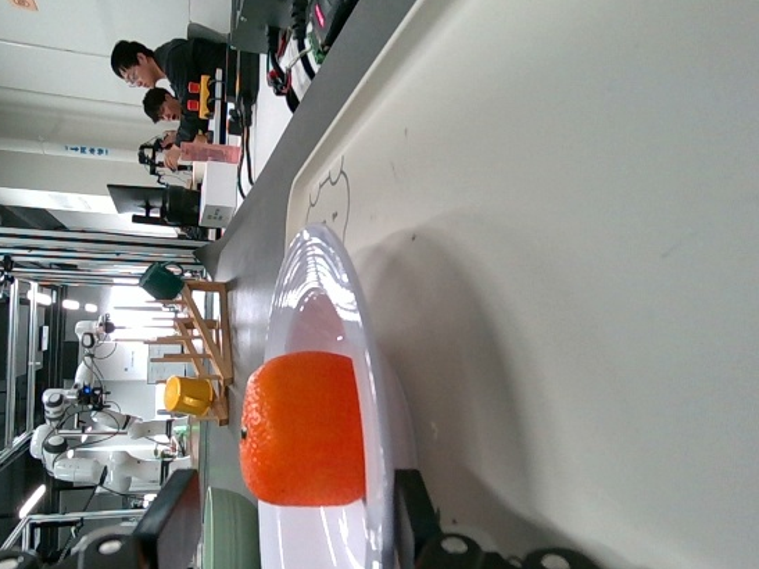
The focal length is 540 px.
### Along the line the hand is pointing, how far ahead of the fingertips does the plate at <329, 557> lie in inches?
4.3 inches

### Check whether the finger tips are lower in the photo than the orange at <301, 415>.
Yes

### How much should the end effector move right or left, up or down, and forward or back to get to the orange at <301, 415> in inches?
Right: 0.2 inches, up: 0.5 inches and forward: 1.9 inches

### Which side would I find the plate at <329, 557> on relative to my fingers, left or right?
Right

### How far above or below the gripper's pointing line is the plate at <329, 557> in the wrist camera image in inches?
Down: 3.3 inches

